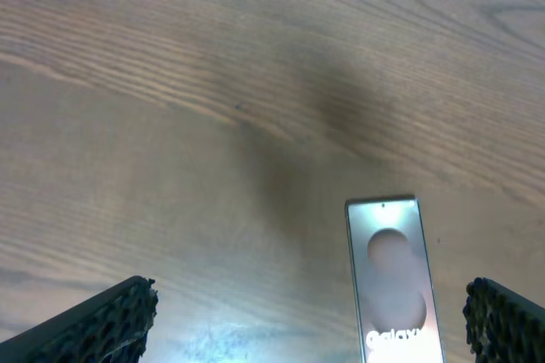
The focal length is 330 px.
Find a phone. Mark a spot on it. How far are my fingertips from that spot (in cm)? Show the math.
Where the fingertips would meet: at (310, 297), depth ≈ 9.5 cm
Phone: at (390, 266), depth ≈ 32.2 cm
Ahead = object depth - fingertip depth = 32.2 - 9.5 = 22.7 cm
Right of the fingertips ≈ 7.6 cm
Down from the fingertips ≈ 5.0 cm
Straight-line distance = sqrt(ahead^2 + right^2 + down^2) = sqrt(22.7^2 + 7.6^2 + 5.0^2) = 24.5 cm
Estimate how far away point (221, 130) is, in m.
0.349
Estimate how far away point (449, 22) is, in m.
0.421
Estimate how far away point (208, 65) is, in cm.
36.8
